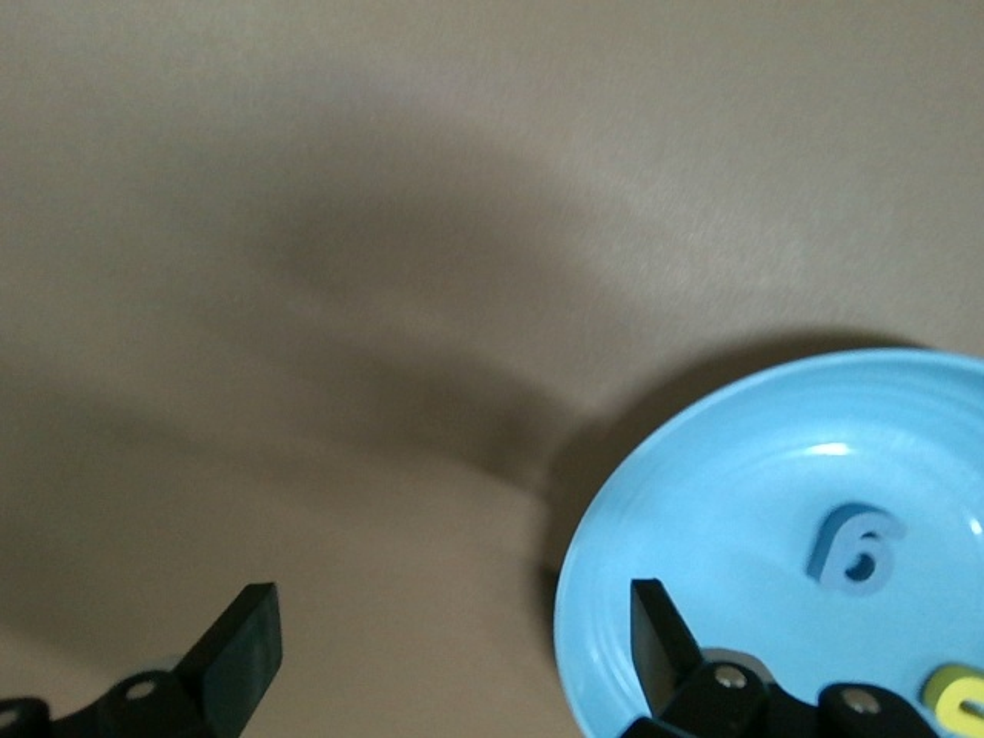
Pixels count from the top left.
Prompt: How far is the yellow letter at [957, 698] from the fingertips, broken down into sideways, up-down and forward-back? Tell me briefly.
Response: Travel 7.0 inches to the right, 2.5 inches down and 1.7 inches forward.

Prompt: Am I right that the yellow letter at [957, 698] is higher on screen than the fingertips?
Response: No.

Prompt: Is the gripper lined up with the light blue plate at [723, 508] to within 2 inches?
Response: No.

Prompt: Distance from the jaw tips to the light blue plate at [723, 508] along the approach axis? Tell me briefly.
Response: 1.9 inches or so.

